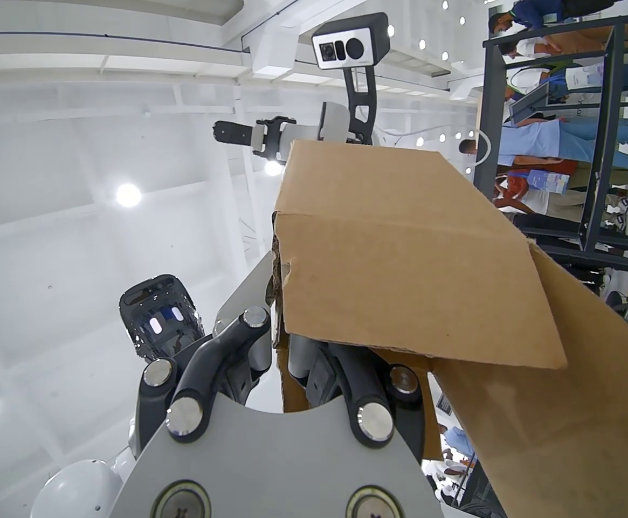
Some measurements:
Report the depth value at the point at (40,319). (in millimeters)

about 2616 mm

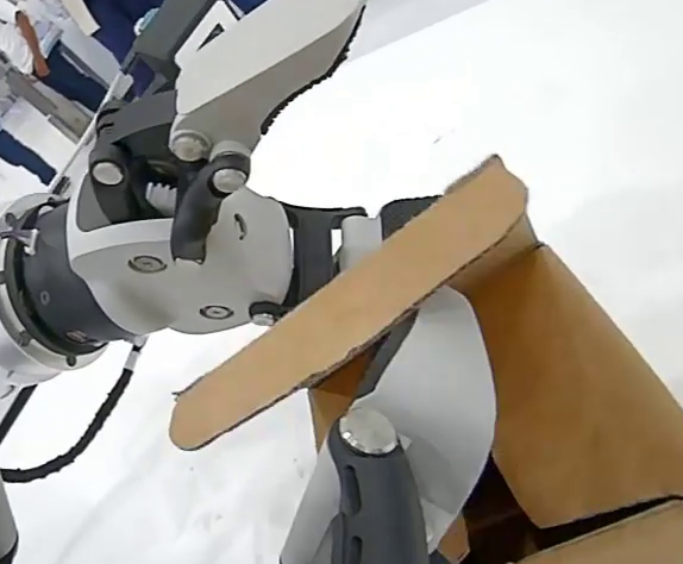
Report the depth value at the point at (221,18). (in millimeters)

about 224 mm

